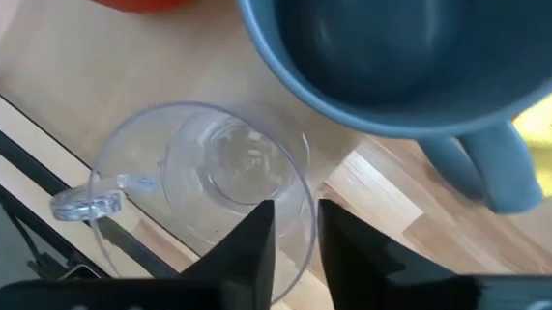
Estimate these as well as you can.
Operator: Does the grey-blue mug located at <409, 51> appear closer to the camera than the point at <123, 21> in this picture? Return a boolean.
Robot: True
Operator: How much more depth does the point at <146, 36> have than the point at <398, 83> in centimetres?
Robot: 2.5
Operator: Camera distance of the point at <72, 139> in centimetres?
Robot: 18.9
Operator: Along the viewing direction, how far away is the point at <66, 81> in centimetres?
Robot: 18.2
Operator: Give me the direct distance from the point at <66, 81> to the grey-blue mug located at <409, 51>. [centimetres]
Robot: 18.9
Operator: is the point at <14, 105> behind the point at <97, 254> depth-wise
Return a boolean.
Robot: False
